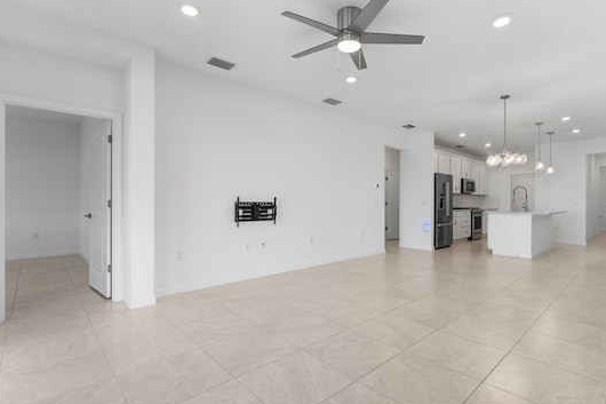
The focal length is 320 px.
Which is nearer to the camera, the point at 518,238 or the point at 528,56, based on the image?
the point at 528,56

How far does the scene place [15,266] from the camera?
19.4ft

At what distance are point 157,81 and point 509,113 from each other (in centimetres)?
594

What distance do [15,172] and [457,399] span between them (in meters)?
8.29

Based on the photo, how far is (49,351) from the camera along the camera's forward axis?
2.60 meters

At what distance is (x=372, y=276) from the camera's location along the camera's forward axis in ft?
15.9

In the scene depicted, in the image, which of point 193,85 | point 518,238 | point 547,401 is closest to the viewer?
point 547,401

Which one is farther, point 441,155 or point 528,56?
point 441,155

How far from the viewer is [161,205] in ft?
13.2

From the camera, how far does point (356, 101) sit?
5.43 meters

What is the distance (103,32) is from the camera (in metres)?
3.37

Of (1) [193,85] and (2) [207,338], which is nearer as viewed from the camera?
(2) [207,338]

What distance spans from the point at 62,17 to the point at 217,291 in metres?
3.29

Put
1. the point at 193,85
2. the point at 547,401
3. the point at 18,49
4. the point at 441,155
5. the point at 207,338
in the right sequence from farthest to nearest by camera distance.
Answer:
the point at 441,155
the point at 193,85
the point at 18,49
the point at 207,338
the point at 547,401

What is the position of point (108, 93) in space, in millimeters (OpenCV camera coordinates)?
(-2222, -1244, 3795)

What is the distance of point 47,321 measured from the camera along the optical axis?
324 centimetres

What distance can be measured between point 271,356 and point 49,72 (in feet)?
11.9

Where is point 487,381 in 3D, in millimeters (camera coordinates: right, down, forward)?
(1200, 1163, 1972)

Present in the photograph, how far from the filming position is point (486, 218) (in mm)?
10558

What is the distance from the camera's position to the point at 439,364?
7.23 feet

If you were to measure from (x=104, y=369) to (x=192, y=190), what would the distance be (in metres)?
2.37

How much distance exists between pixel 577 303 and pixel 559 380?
80.8 inches

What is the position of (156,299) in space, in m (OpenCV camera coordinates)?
(-1.71, 1.14, 3.82)
